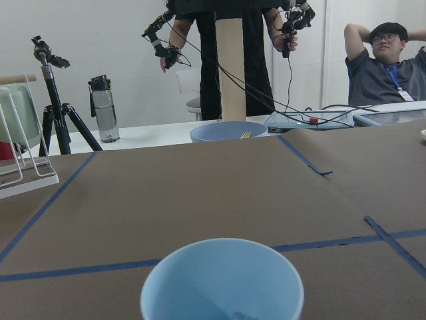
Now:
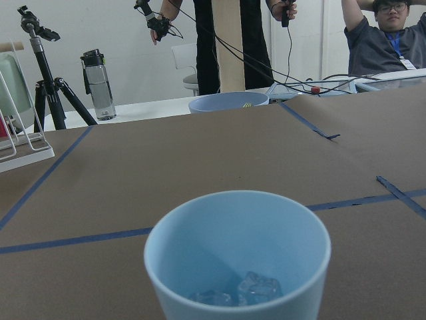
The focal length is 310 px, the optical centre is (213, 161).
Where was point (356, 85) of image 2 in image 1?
[354, 117]
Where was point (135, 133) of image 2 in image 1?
[137, 161]
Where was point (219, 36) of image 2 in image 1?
[222, 66]
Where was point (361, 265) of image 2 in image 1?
[343, 306]
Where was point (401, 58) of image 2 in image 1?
[399, 89]
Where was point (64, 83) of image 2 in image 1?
[72, 109]
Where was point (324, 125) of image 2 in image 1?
[318, 161]
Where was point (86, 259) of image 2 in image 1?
[85, 290]
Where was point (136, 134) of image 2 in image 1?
[138, 162]
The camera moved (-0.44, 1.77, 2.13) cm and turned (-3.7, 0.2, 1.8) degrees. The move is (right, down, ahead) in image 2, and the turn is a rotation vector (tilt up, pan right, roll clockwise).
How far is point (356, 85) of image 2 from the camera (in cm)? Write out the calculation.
Match in image 1: (354, 117)
Lens distortion: small
Corrected for the turn = (354, 117) rotated by (3.7, -0.2, -1.8) degrees = (353, 92)
Disparity in y = 92 - 85 = 7 px, too small to triangulate
Estimated depth ≈ 108.0 cm
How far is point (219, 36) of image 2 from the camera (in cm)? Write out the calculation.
Match in image 1: (222, 66)
Lens distortion: small
Corrected for the turn = (222, 66) rotated by (3.7, -0.2, -1.8) degrees = (218, 43)
Disparity in y = 43 - 36 = 7 px, too small to triangulate
Estimated depth ≈ 114.9 cm
